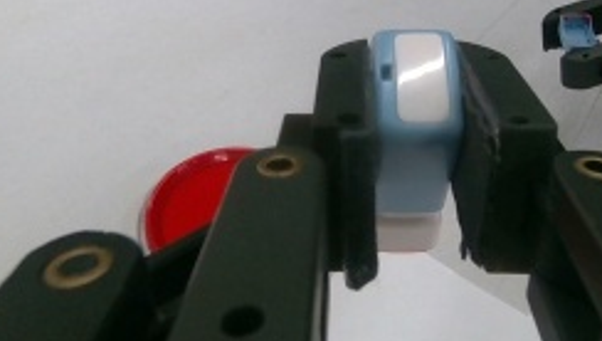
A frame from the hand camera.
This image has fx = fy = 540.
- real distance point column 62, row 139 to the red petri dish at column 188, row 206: 0.082 m.
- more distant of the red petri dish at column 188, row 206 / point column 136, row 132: Point column 136, row 132.
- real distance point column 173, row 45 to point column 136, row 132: 0.075 m.
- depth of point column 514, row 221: 0.085 m.
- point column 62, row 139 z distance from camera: 0.275 m.
